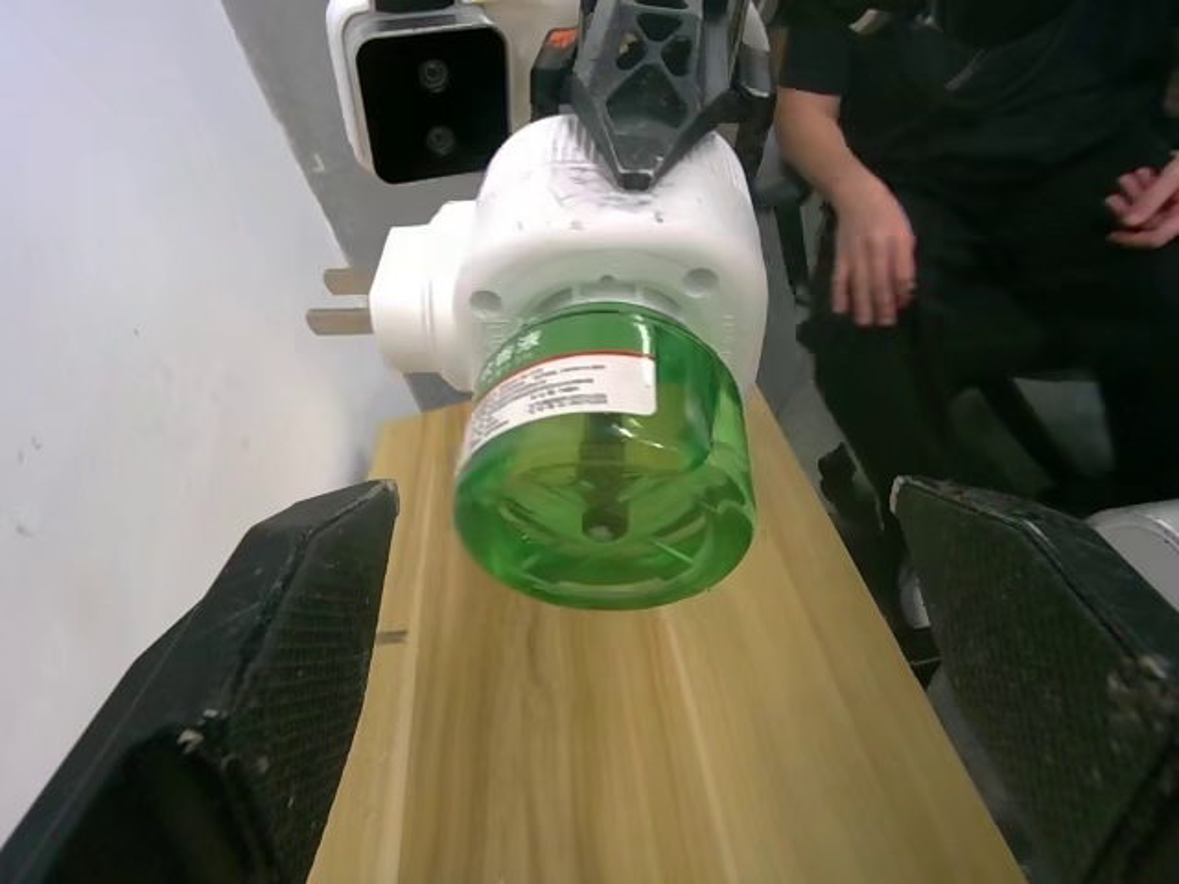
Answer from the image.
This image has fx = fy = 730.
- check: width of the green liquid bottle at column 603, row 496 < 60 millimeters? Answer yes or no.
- yes
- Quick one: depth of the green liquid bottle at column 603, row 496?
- 97 millimeters
